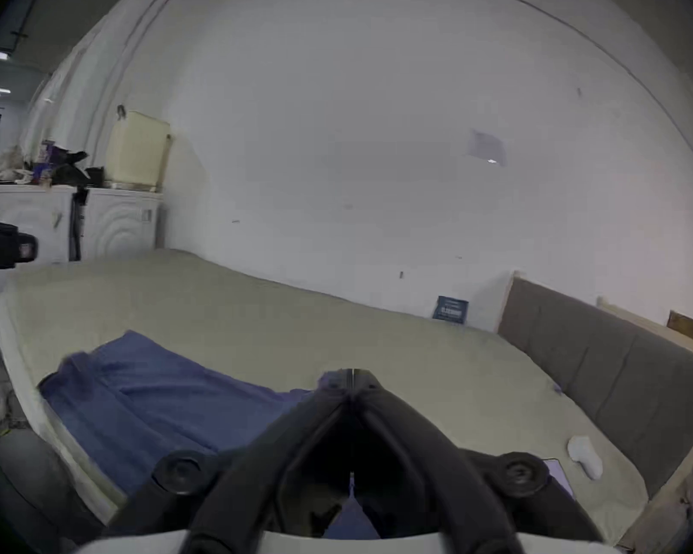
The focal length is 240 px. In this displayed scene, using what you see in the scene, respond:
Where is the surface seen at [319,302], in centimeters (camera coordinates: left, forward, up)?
(12.3, 109.2, -11.6)

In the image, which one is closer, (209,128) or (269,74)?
(269,74)

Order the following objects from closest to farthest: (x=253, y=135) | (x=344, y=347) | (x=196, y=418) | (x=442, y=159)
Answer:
(x=196, y=418)
(x=344, y=347)
(x=442, y=159)
(x=253, y=135)

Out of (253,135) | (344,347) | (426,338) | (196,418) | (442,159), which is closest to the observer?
(196,418)

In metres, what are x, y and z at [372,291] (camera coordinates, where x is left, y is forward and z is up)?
(-0.131, 1.253, -0.076)

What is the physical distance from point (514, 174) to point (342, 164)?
93.8cm

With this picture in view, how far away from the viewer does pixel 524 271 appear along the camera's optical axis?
1.101 m

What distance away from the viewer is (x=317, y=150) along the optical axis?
1.174m

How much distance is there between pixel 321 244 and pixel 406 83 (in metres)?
1.028

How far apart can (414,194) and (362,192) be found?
26.1 centimetres

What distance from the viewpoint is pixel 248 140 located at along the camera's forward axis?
1213 mm

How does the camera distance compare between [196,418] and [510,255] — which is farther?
[510,255]

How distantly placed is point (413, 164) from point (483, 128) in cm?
47.1

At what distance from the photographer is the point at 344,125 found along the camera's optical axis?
1.131 meters

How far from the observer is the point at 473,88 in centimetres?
97.3

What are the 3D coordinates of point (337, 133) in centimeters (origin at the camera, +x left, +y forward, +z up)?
(5.4, 114.5, 75.6)

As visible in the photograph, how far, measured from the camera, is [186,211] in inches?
52.98

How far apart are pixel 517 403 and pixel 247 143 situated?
1.687 m

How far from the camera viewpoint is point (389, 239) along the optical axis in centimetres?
120.1

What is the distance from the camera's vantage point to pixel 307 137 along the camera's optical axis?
116.9 centimetres

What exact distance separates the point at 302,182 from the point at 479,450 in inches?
51.19

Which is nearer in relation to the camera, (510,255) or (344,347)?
(344,347)

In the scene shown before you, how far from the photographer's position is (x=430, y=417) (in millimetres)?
449
